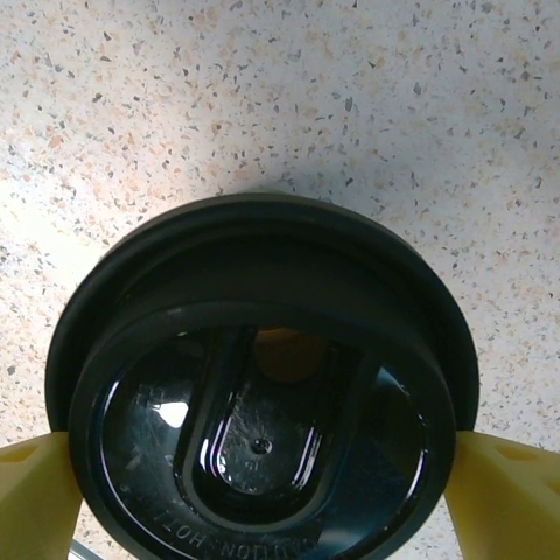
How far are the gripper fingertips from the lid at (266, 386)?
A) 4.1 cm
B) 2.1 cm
B) 2.1 cm
